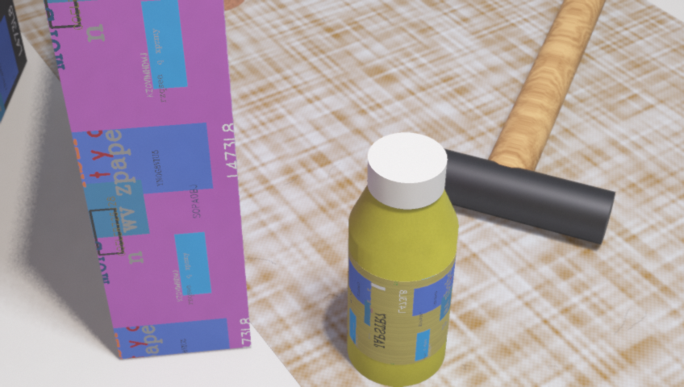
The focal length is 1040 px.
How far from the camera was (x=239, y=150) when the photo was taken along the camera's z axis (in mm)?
573

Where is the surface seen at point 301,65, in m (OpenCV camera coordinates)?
(-0.025, -0.078, 0.634)

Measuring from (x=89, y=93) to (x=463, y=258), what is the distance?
0.22m

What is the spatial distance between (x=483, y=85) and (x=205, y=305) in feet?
0.82

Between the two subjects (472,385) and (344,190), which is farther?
(344,190)

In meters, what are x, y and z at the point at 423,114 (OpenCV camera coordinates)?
(0.047, -0.045, 0.598)

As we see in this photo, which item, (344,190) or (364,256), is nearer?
(364,256)

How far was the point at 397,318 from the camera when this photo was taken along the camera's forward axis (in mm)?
423

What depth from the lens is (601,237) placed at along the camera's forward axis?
506mm

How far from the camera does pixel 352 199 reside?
1.782ft

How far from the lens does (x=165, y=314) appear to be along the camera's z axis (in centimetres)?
44.7

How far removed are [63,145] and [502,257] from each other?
0.813ft

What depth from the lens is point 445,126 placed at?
58.9cm

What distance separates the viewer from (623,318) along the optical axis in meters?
0.48

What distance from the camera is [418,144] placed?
0.40 meters

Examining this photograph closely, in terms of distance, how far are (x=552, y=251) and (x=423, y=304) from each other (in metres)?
0.12

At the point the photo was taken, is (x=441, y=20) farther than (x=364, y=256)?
Yes
